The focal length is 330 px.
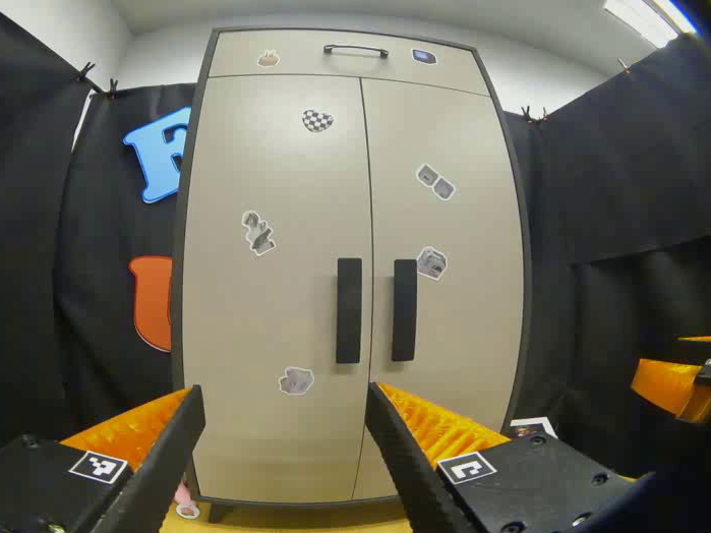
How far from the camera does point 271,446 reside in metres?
0.36

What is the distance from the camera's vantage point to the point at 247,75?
39.5 cm

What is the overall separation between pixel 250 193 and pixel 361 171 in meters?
0.15

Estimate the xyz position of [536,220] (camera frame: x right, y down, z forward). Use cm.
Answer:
(58.8, -15.4, 91.8)

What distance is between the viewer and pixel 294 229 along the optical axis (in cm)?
38.6

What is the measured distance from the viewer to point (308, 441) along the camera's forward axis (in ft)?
1.22

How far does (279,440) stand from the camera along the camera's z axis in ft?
1.19

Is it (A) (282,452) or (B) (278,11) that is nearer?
(A) (282,452)

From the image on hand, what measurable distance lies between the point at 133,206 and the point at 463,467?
2.986 ft

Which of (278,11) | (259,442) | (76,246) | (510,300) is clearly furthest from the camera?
(278,11)

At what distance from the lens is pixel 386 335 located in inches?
15.61

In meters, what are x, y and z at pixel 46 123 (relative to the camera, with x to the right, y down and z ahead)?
(-0.780, -0.423, 0.468)

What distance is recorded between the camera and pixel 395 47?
44.4 cm

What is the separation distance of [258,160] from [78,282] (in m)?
0.66

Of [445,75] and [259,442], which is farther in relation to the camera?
[445,75]

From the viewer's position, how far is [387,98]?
1.405 feet

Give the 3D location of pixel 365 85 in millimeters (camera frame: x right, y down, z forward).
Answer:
(28, -309, 425)

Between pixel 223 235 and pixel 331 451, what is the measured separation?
35.5cm

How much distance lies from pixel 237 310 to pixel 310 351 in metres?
0.10

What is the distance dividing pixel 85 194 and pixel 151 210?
0.21m

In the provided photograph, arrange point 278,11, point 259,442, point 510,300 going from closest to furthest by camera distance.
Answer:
point 259,442
point 510,300
point 278,11

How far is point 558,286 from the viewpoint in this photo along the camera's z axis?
0.91 meters

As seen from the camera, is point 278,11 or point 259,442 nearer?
point 259,442
